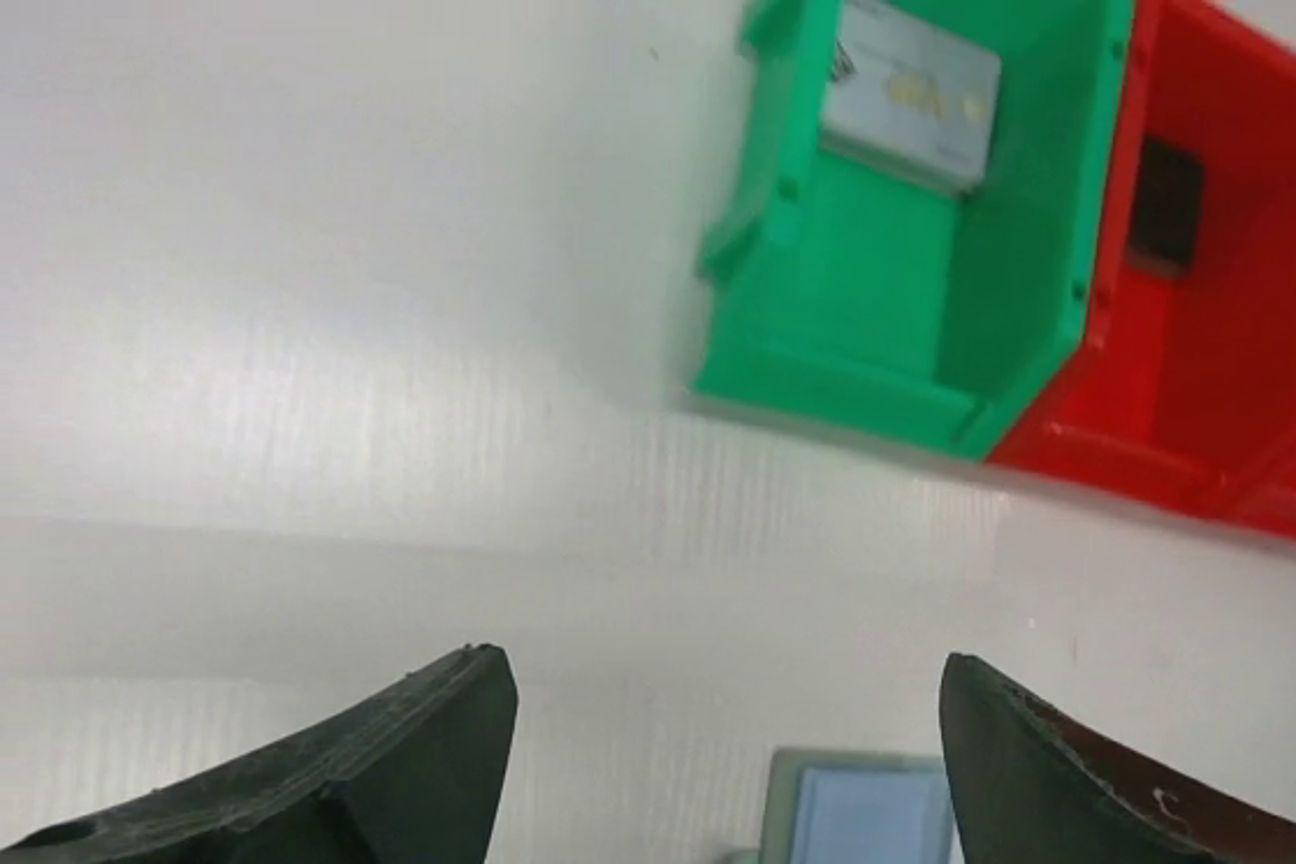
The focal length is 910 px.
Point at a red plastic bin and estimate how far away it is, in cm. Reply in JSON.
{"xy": [1192, 387], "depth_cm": 40.3}
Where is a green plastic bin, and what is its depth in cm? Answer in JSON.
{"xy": [889, 306], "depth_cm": 36.7}
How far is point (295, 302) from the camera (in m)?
0.292
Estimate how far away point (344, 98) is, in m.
0.295
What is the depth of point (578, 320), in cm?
32.5
